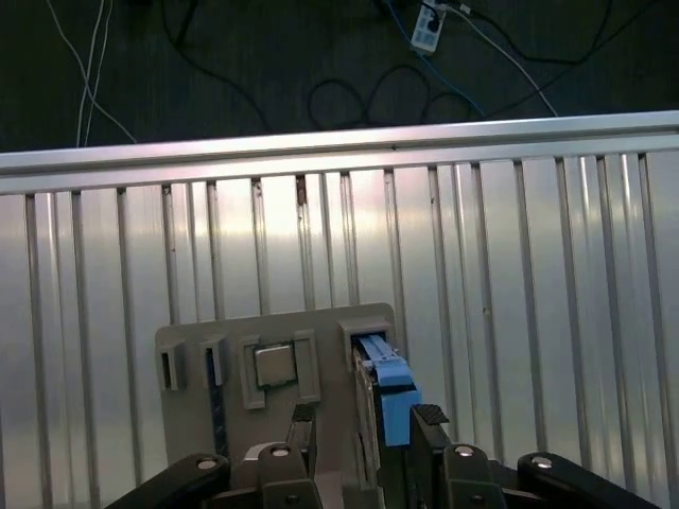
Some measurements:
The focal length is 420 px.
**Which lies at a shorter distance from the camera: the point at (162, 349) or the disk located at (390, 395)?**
The disk located at (390, 395)

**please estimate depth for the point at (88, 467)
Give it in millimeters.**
361 mm

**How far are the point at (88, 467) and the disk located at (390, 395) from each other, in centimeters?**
30.5 cm

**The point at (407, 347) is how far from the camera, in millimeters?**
375 mm

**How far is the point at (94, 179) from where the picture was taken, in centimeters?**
36.9 cm

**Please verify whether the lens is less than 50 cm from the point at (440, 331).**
Yes

